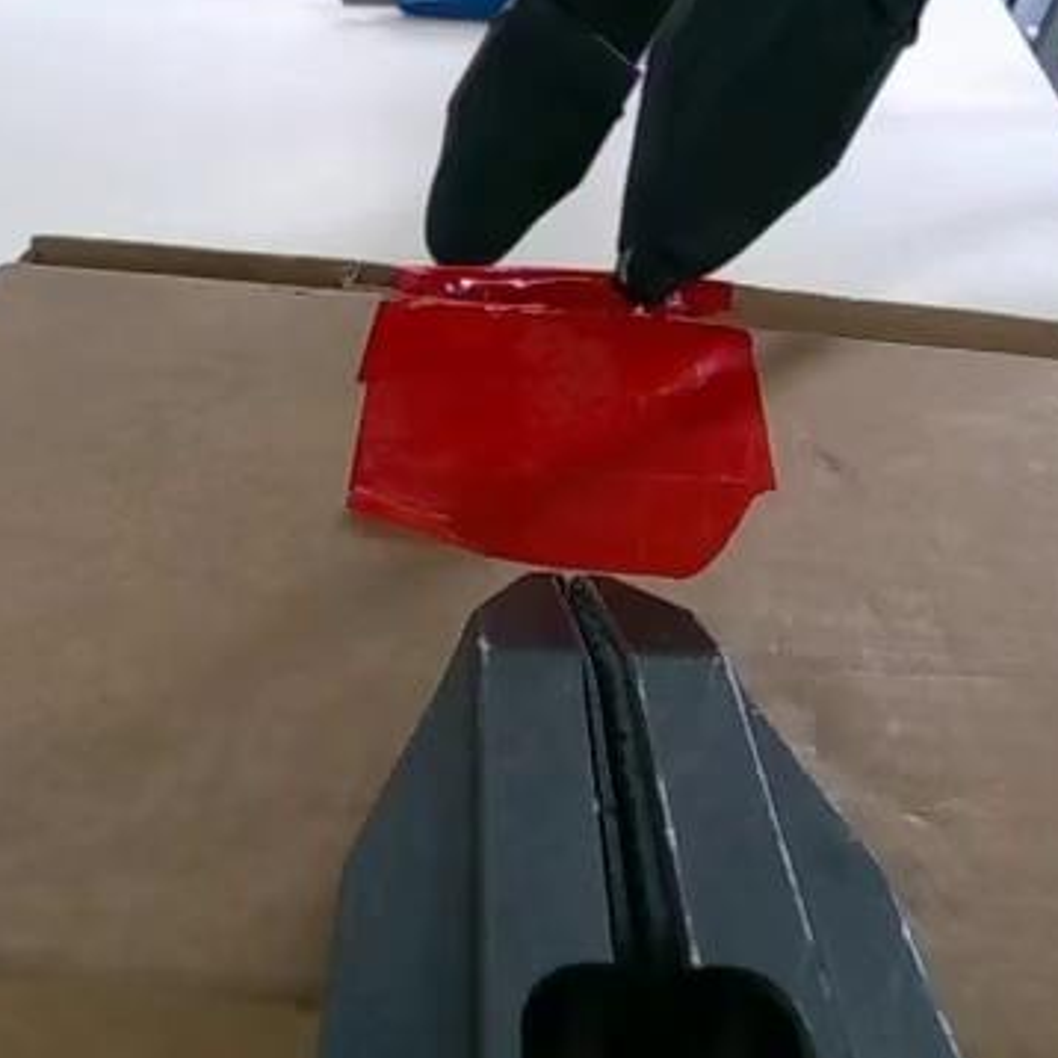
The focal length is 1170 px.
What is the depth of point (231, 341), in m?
0.132
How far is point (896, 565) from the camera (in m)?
0.114
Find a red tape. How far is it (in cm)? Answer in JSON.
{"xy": [548, 427], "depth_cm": 12.3}
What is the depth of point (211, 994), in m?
0.083
